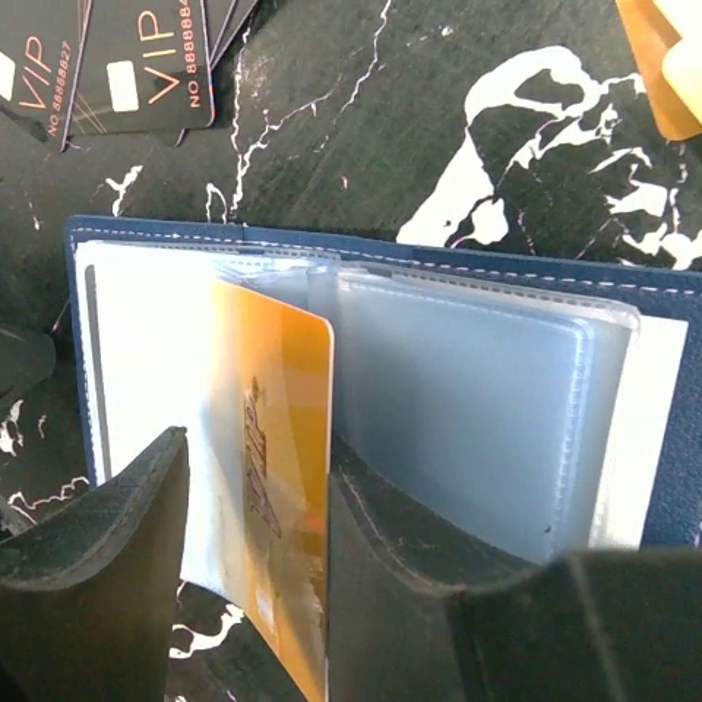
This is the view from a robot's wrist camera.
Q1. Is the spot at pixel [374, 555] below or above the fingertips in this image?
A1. Below

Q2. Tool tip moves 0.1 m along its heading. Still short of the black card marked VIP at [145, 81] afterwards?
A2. No

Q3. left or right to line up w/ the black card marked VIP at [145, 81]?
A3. Left

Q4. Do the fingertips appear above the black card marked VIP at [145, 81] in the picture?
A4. No

